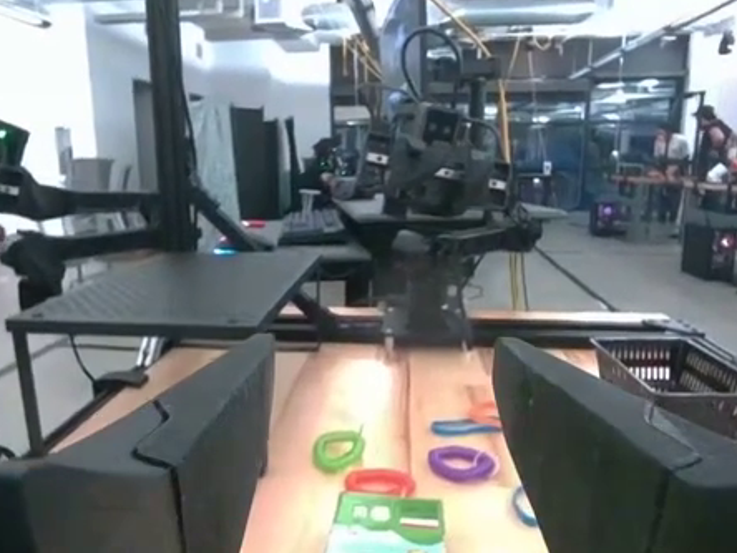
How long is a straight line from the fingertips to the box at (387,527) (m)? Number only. 0.286
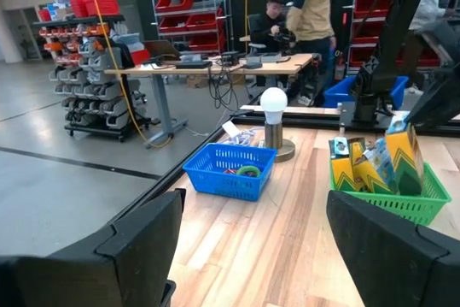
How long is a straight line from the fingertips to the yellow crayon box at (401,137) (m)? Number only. 0.344
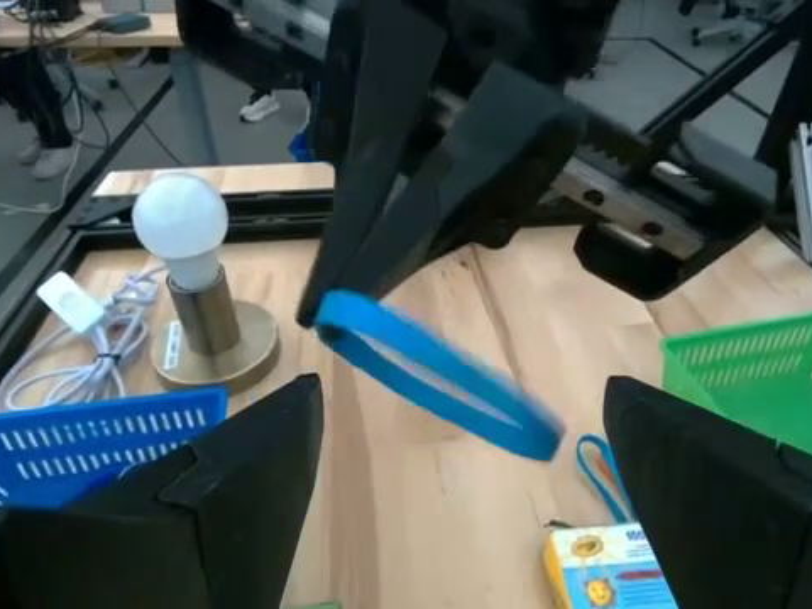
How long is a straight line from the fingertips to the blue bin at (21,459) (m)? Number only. 0.346
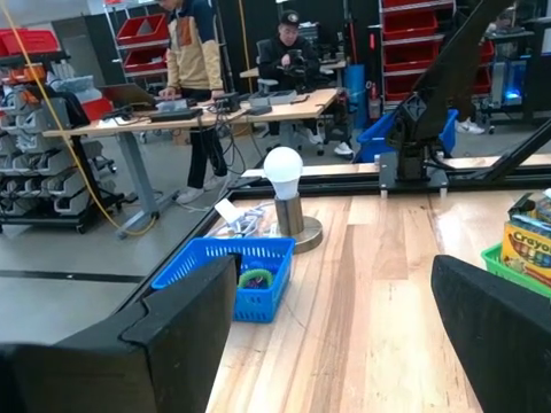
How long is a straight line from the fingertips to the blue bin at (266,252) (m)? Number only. 0.400
